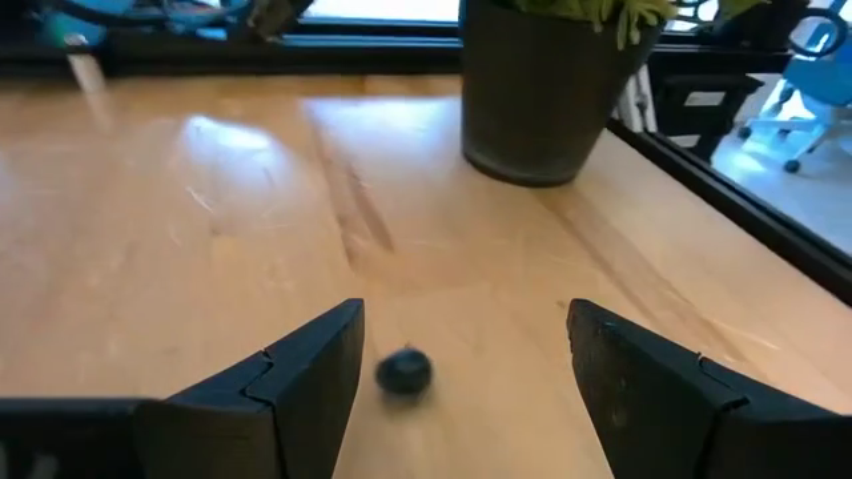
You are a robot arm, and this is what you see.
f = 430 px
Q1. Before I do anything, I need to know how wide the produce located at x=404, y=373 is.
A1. 1.5 centimeters

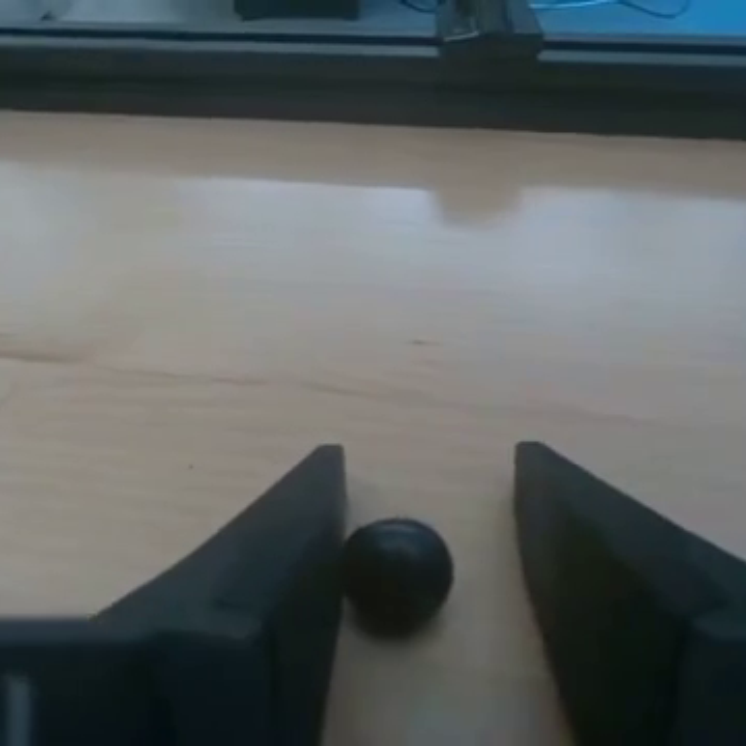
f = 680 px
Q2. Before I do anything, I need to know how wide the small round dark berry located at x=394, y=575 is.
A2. 1.4 centimeters

